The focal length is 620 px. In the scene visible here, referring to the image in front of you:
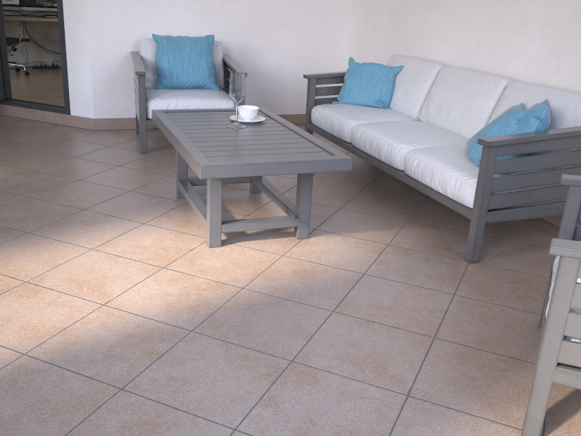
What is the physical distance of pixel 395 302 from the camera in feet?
8.42

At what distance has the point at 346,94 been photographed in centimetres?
457

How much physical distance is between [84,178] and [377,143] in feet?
6.04

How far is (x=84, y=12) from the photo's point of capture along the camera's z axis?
489 centimetres

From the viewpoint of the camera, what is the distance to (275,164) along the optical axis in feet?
8.94

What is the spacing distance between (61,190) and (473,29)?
9.16ft

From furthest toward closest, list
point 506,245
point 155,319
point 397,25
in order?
point 397,25, point 506,245, point 155,319

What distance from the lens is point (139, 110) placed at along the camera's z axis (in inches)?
176

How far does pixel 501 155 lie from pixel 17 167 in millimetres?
3026

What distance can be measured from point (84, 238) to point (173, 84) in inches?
82.4

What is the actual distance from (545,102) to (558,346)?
1.87m

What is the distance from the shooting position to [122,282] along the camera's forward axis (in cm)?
260

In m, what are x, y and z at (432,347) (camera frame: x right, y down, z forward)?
(0.51, 0.47, 2.25)

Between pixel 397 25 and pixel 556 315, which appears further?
pixel 397 25

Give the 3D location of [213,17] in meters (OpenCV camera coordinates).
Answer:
(-0.65, -1.68, 5.23)

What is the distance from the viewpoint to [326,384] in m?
2.00

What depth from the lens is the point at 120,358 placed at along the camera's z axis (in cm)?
207

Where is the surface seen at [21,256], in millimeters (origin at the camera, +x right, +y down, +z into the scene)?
(-1214, 172, 2794)

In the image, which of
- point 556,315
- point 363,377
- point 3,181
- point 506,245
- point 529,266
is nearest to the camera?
point 556,315

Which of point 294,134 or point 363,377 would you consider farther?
point 294,134

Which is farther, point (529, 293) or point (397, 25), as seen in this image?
point (397, 25)

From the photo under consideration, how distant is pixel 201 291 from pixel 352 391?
845 mm

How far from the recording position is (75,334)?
2202 millimetres
